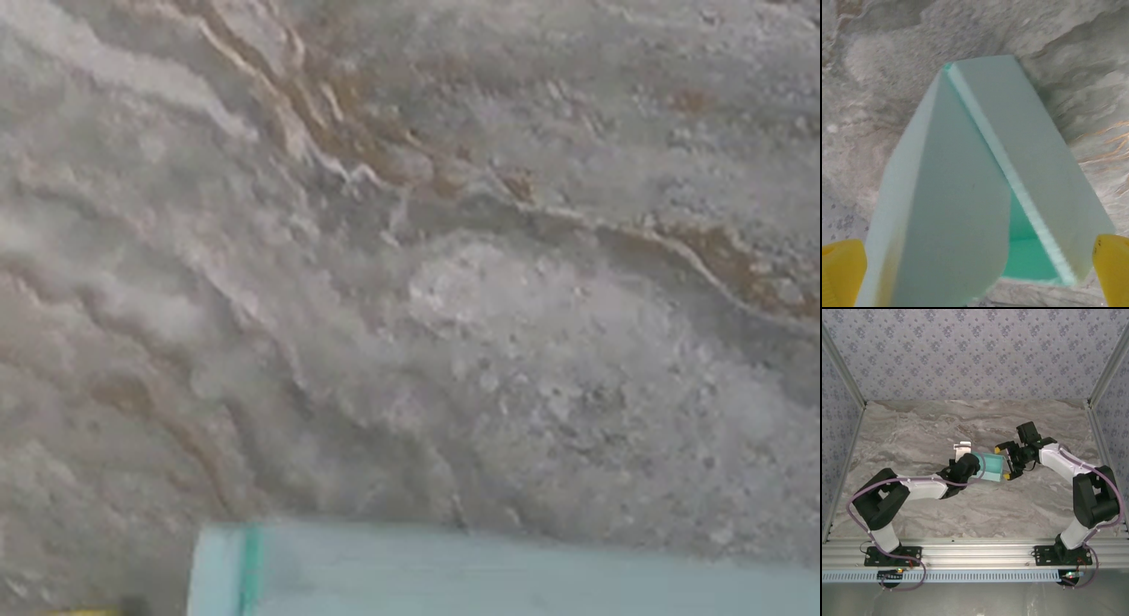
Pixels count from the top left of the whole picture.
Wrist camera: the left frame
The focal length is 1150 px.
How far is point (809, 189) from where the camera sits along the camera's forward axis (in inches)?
9.98

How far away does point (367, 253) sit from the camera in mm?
225

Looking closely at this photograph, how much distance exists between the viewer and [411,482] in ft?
0.661

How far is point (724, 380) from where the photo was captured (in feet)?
0.735

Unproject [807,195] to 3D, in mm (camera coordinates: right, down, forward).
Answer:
(81, -24, 252)

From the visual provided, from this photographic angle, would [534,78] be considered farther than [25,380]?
Yes

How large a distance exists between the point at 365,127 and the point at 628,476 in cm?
8.8

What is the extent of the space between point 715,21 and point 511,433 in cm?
12.3

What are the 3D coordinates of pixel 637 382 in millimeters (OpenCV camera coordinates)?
(40, 13, 221)

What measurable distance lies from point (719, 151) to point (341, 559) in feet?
0.408

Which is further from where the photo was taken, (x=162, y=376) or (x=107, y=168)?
(x=107, y=168)

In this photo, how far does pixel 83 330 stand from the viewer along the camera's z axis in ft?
0.673

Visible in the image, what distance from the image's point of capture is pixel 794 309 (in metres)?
0.236

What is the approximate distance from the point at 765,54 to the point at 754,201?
0.044 meters

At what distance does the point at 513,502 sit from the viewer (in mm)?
203

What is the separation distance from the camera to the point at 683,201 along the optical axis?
9.70 inches

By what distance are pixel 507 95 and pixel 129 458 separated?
0.382 feet

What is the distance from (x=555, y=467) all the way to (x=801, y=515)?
0.138 ft

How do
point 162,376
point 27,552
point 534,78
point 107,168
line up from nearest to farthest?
point 27,552, point 162,376, point 107,168, point 534,78

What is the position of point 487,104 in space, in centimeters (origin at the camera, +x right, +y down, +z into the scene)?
(1.6, -4.4, 25.2)

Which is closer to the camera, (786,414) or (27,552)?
(27,552)

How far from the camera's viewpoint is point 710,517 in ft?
0.683

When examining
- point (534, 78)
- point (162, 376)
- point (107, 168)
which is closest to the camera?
point (162, 376)
